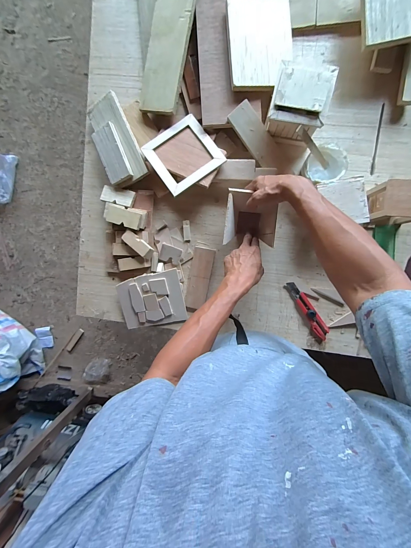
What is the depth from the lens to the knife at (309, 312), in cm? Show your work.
Edge pixels: (287, 282), (325, 339)
Real size across the line of sight ≈ 17.5 cm
Size in pixels = √((325 − 287)² + (339 − 282)²) = 69 px
Focal length ≈ 230 px
Distance = focal length × real size ÷ size in pixels = 230 × 17.5 ÷ 69 = 58.3 cm
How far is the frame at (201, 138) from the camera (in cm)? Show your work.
Edge pixels: (157, 174), (209, 137)
Real size across the line of sight ≈ 15.3 cm
Size in pixels = √((209 − 157)² + (174 − 137)²) = 64 px
Distance = focal length × real size ÷ size in pixels = 230 × 15.3 ÷ 64 = 55.0 cm
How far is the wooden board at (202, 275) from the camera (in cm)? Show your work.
Edge pixels: (205, 246), (192, 312)
Real size across the line of sight ≈ 17.8 cm
Size in pixels = √((205 − 192)² + (312 − 246)²) = 67 px
Distance = focal length × real size ÷ size in pixels = 230 × 17.8 ÷ 67 = 61.1 cm
